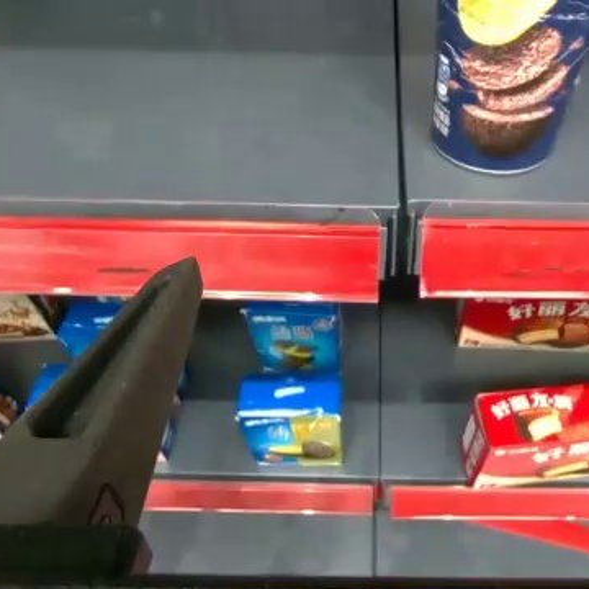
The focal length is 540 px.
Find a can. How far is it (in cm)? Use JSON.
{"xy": [514, 43], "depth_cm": 21.4}
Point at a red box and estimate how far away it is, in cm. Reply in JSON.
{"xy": [550, 432], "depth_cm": 47.8}
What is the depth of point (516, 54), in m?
0.22
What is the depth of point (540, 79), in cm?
22.4
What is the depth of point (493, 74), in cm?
22.4
